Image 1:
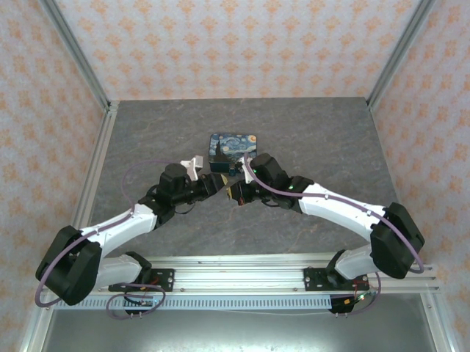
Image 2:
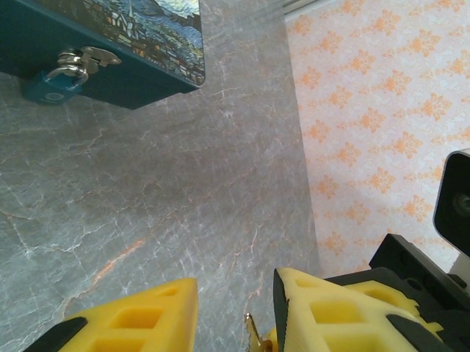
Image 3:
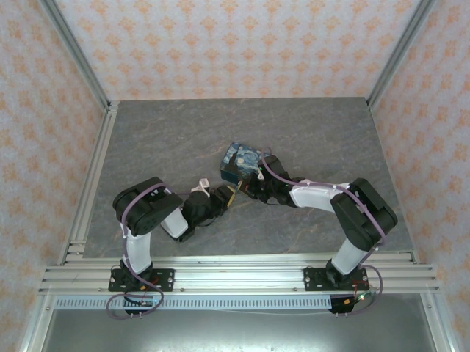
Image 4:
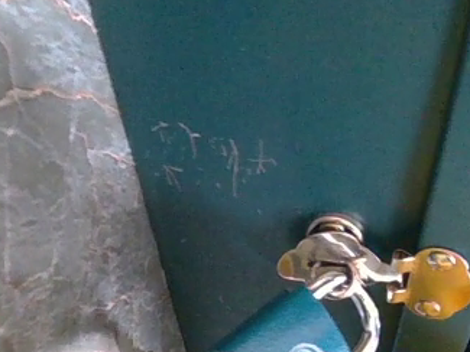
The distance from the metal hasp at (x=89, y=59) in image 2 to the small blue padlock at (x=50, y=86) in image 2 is 3.2 centimetres.
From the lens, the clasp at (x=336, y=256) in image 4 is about 10.4 centimetres away.
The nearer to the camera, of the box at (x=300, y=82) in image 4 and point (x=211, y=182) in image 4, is the box at (x=300, y=82) in image 4.
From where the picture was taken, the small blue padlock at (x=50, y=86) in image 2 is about 17.3 centimetres away.
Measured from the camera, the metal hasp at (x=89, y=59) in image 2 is 16.4 centimetres away.
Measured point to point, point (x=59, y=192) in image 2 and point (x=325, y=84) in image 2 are 68.5 centimetres apart.
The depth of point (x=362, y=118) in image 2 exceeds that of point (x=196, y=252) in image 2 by 37.6 centimetres.
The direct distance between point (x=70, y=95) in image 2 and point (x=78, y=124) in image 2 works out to 2.7 centimetres.
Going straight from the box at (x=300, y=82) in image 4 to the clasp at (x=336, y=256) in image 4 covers 3.4 centimetres.
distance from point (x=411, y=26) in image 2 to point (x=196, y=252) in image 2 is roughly 67.7 centimetres
